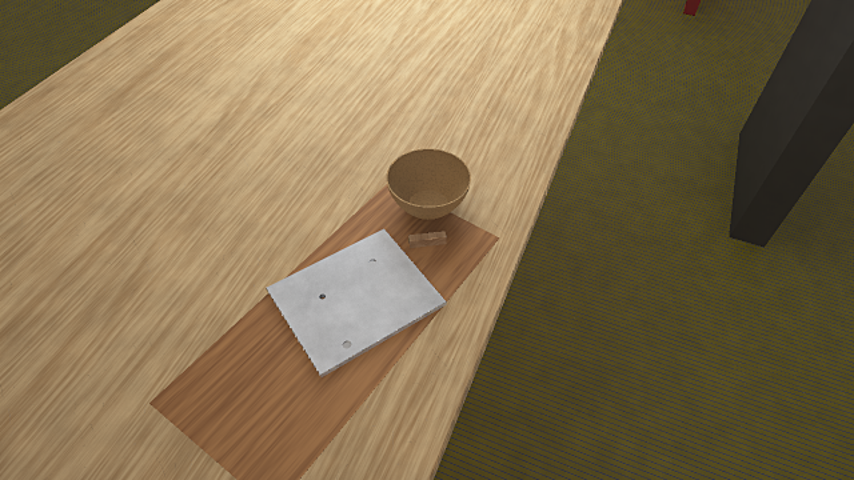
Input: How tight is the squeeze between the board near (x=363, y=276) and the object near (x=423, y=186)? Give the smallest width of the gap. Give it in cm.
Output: 4.1 centimeters
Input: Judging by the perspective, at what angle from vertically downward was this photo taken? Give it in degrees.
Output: 40 degrees
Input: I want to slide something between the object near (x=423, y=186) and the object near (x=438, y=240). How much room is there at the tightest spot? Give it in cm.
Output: 2.1 centimeters
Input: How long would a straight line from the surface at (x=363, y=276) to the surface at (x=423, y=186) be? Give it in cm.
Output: 19.6 centimeters
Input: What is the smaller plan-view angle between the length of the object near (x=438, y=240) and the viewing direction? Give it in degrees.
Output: 81 degrees
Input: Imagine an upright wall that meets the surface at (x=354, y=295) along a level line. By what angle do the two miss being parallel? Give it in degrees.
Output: 90 degrees
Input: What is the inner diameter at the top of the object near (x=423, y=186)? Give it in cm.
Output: 12.2 centimeters
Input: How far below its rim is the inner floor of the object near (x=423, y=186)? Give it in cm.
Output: 5.9 centimeters
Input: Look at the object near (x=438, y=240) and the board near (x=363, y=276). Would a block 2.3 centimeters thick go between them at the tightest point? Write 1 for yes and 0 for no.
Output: 0
